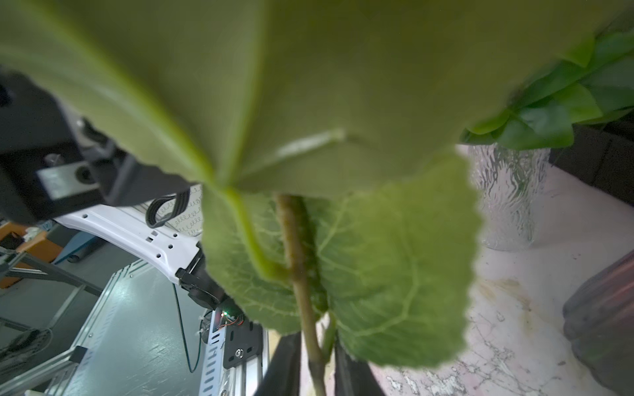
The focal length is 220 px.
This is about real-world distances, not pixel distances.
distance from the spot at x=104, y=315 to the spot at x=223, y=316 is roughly 47.0 centimetres
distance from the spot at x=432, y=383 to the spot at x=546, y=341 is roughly 12.7 centimetres
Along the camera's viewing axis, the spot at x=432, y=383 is 25.4 centimetres out.
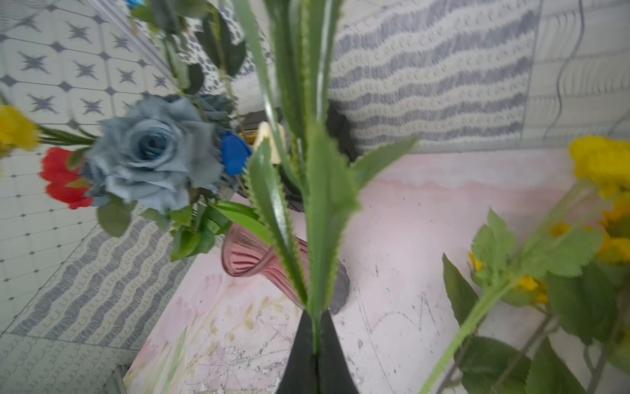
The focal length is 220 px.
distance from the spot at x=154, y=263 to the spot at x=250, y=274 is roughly 60.5 centimetres
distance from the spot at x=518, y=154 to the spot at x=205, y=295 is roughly 74.7 centimetres
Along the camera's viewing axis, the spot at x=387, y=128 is 50.8 centimetres out.
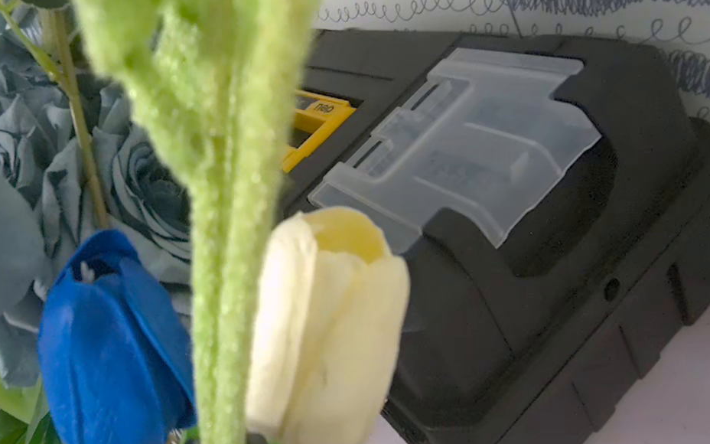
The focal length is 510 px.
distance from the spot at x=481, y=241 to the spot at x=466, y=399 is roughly 7.1 centimetres
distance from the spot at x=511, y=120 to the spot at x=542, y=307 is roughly 8.2 centimetres
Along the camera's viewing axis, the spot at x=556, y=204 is 26.4 centimetres out.
